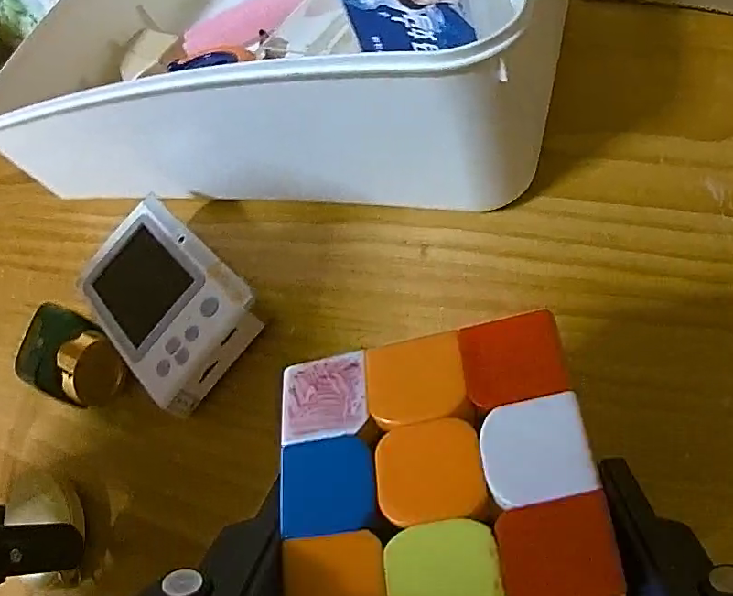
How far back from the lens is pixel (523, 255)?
197 mm
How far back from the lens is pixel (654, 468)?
149 mm
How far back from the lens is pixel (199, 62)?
267 mm
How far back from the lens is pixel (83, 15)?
314 mm
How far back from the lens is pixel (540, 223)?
201 mm
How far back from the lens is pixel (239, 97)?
177 mm
